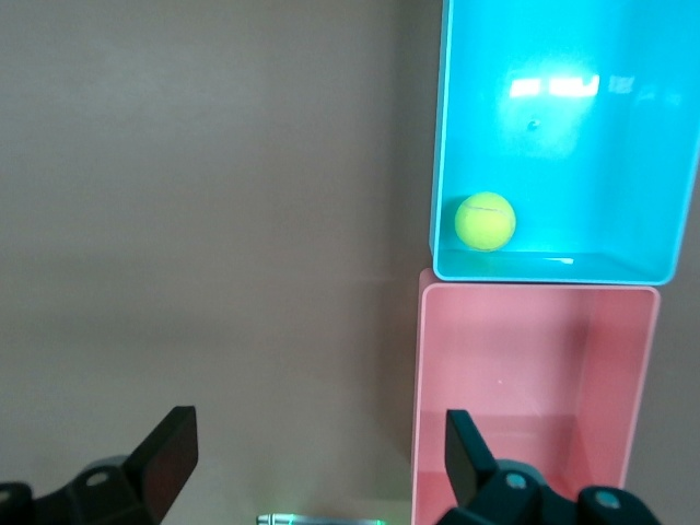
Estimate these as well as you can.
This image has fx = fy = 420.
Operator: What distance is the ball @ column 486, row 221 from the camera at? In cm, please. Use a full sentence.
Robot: In this image, the depth of the ball @ column 486, row 221 is roughly 46.3 cm.
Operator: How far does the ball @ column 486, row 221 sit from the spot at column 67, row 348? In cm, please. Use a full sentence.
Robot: The ball @ column 486, row 221 lies at a distance from the spot at column 67, row 348 of about 57.3 cm.
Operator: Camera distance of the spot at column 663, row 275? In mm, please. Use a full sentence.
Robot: From where the picture was taken, the spot at column 663, row 275 is about 416 mm away.
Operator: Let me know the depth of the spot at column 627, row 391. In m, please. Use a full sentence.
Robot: The distance from the camera to the spot at column 627, row 391 is 0.475 m.
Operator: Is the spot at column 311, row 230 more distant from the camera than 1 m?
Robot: no
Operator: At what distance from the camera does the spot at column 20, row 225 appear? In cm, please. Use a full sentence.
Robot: In this image, the depth of the spot at column 20, row 225 is roughly 53.6 cm.
